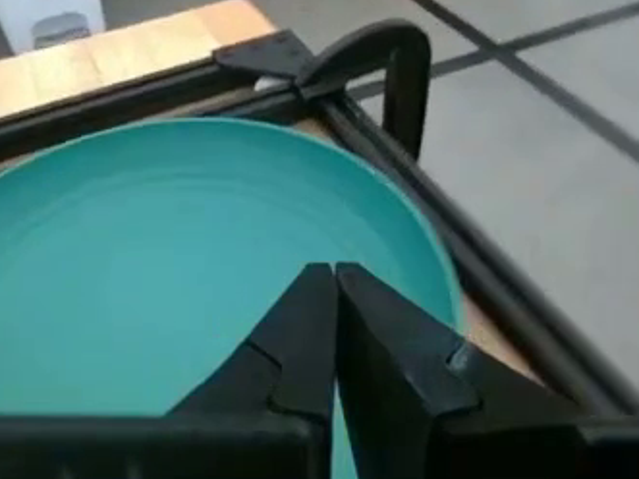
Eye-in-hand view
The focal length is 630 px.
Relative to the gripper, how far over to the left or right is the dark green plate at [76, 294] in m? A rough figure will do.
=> Left: 0.10 meters
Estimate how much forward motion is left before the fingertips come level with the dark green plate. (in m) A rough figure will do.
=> Roughly 0.16 meters
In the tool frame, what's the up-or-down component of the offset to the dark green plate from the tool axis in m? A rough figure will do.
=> Down: 0.10 meters
